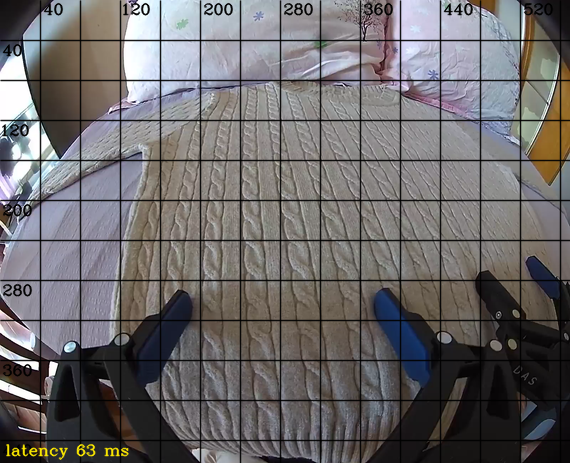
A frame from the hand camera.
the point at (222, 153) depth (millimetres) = 182
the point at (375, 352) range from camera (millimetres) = 91
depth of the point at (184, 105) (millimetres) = 267
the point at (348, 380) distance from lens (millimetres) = 83
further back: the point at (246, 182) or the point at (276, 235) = point at (246, 182)
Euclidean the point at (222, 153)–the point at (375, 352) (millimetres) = 189
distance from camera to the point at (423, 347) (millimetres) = 59
